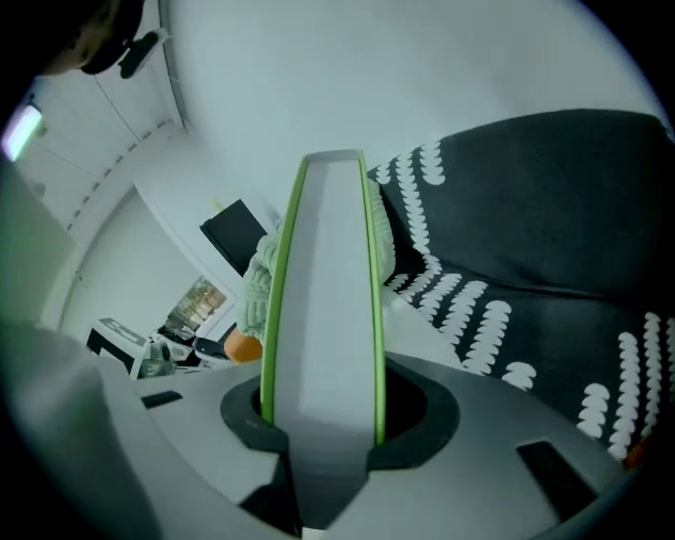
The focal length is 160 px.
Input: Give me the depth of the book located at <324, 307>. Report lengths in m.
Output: Around 0.083 meters.
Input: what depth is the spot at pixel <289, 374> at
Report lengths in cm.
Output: 7.0 centimeters from the camera.
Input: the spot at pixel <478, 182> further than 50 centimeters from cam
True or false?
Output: False
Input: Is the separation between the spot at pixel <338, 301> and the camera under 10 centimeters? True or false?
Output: True
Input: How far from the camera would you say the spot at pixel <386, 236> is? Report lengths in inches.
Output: Approximately 13.6 inches.
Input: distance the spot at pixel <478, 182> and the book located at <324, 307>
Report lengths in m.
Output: About 0.326 meters.
